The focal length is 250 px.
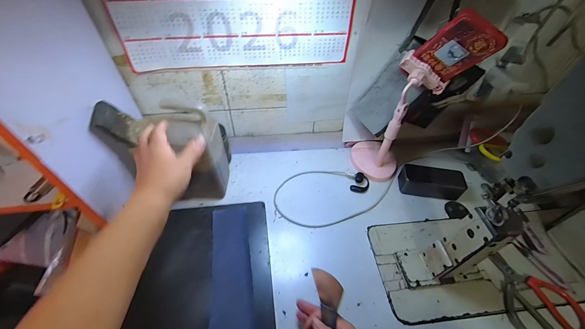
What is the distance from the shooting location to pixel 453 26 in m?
0.358

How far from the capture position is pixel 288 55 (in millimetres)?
507

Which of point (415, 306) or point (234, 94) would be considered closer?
point (415, 306)

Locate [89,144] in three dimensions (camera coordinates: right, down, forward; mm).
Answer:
(-316, -31, 394)

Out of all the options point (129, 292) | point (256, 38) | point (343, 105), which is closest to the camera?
point (129, 292)

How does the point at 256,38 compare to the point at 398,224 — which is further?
the point at 398,224

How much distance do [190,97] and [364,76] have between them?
0.386 metres

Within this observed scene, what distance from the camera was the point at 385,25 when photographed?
1.614ft

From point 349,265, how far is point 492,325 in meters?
0.237

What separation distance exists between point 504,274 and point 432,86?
1.218ft

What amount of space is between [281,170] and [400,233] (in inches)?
11.93

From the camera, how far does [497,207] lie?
31.9cm

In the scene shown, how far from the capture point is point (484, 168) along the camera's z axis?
0.617 metres

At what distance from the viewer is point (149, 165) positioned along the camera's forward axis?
30.0cm

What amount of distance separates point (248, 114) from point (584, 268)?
2.372 ft

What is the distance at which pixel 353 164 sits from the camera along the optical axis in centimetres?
63.5

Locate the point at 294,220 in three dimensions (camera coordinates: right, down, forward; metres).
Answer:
(0.003, 0.120, 0.540)

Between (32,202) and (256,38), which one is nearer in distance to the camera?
(32,202)

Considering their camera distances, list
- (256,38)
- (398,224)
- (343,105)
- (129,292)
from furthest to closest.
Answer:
1. (343,105)
2. (398,224)
3. (256,38)
4. (129,292)

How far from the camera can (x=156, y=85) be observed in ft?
1.734

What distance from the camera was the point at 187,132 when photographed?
440mm

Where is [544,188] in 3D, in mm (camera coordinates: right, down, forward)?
(260, 24, 260)

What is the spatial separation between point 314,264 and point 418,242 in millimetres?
214
